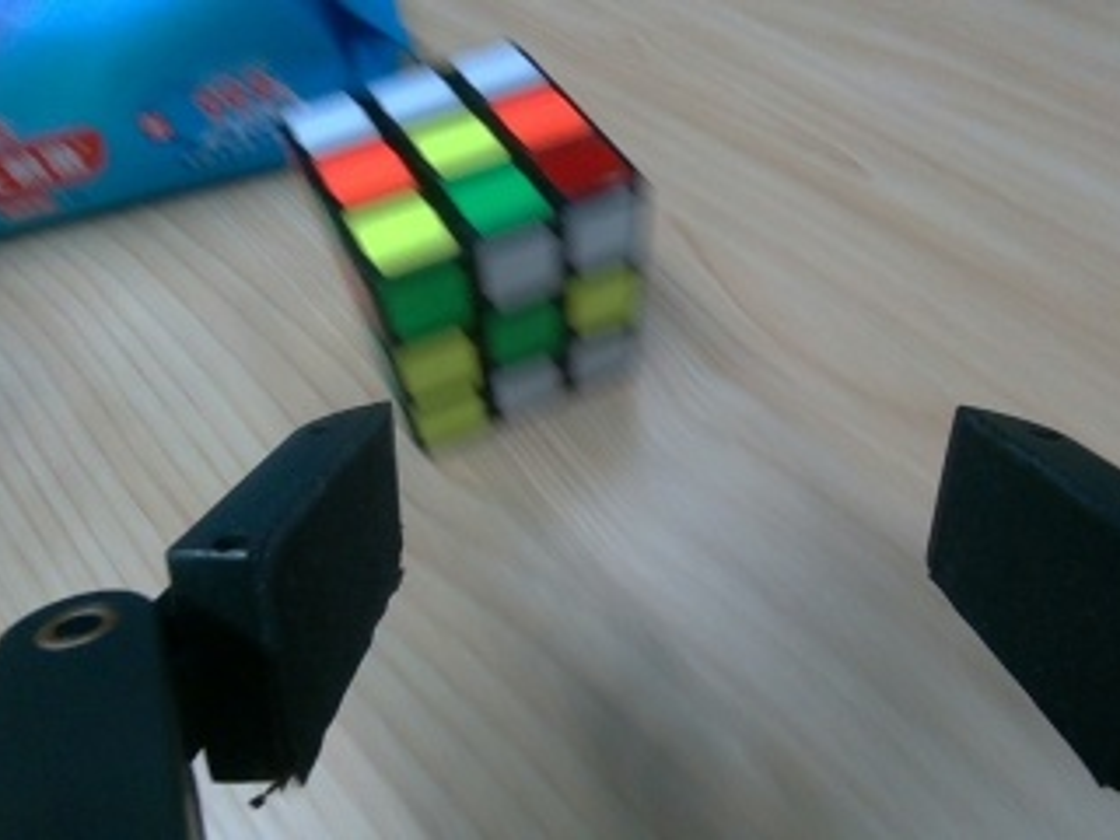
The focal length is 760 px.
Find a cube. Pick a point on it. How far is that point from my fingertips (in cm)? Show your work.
Where the fingertips would meet: pixel (649, 477), depth ≈ 11.2 cm
Cube: pixel (481, 190), depth ≈ 14.2 cm
Forward = object depth - fingertip depth = 14.2 - 11.2 = 3.0 cm
Right of the fingertips ≈ -2.9 cm
Down from the fingertips ≈ -5.2 cm
Total distance = √(forward² + right² + down²) = √(3.0² + (-2.9)² + (-5.2)²) = 6.7 cm
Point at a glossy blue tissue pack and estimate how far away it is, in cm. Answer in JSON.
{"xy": [47, 113], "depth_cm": 19.0}
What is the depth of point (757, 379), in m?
0.183
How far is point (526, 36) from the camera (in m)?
0.274
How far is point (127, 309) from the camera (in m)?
0.200
